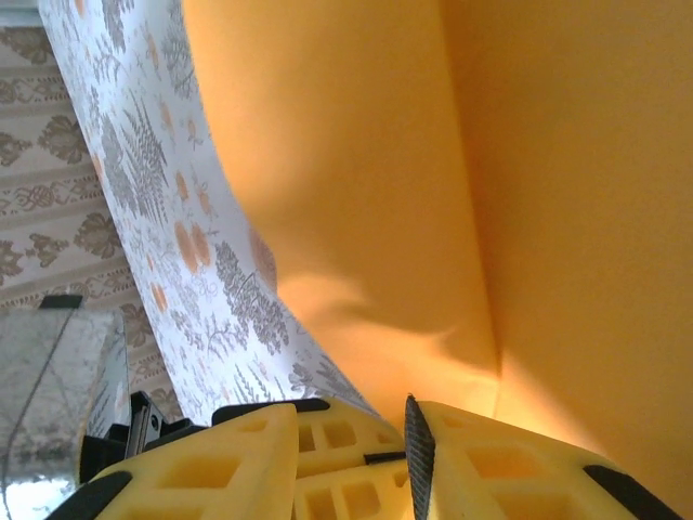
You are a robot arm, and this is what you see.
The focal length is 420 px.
Relative to my fingertips, how far to the side is the grey floral cloth at (232, 343)? Tell me briefly. -> From here, 8.1 centimeters left.
how far ahead of the gripper tips is the grey floral cloth at (232, 343) along its axis
Tell me briefly. -> Approx. 17.1 centimeters.
